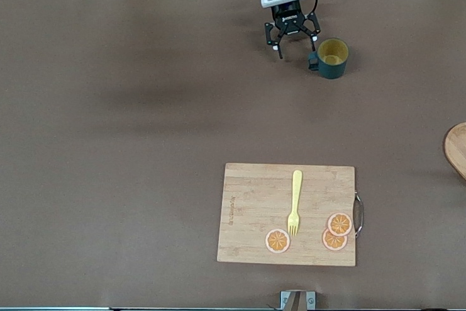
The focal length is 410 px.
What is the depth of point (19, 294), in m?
0.976
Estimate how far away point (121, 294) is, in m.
0.975
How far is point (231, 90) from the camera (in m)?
1.152
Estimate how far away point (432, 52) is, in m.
1.181
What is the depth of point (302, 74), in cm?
116.8
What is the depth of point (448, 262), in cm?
98.4
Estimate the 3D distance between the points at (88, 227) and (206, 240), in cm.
29.9
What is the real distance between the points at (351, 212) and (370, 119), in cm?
25.2
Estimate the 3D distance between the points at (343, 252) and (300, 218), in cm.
12.8
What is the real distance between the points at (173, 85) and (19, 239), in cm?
53.1
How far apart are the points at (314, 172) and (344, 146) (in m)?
0.110
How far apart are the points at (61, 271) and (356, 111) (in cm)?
82.8
